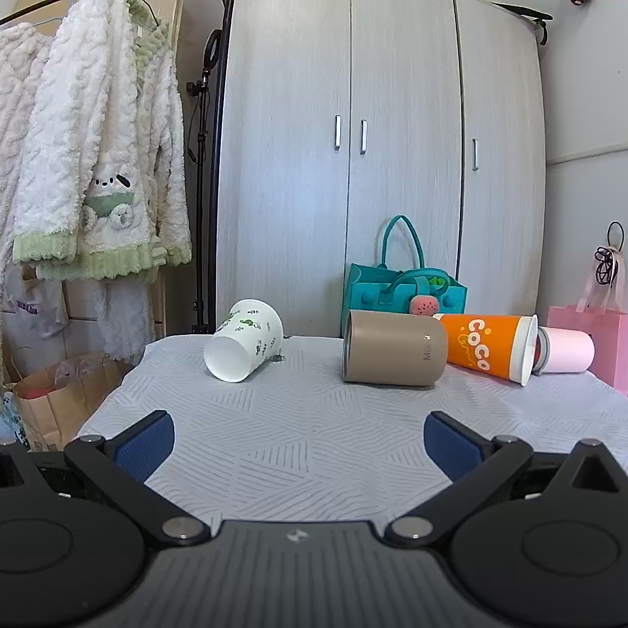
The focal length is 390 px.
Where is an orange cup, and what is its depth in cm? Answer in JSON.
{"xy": [497, 346], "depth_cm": 40.6}
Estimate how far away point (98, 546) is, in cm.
4.9
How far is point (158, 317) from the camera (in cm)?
113.4
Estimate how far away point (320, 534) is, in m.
0.057
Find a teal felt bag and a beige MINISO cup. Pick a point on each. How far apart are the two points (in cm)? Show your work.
Teal felt bag: at (378, 289), depth ≈ 86.4 cm
Beige MINISO cup: at (387, 348), depth ≈ 37.5 cm
Gap across the image ≈ 14.2 cm
Depth gap = 86.4 - 37.5 = 48.9 cm
Total distance = sqrt(gap across the image^2 + depth gap^2) = sqrt(14.2^2 + 48.9^2) = 50.9 cm
